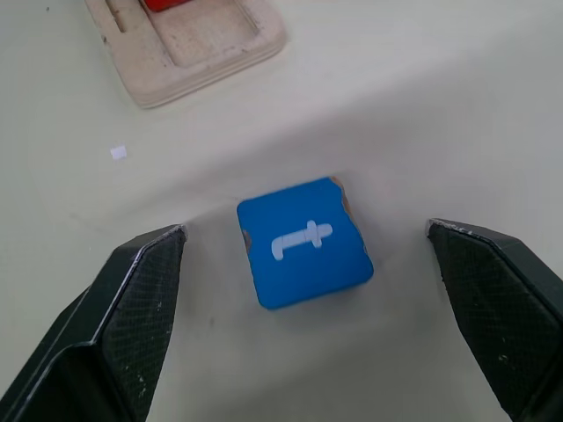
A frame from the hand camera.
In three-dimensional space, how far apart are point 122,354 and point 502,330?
7.3cm

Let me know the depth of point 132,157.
11.4cm

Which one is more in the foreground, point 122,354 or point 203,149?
Point 122,354

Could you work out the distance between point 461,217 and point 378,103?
4.7cm

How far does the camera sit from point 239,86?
12.2cm

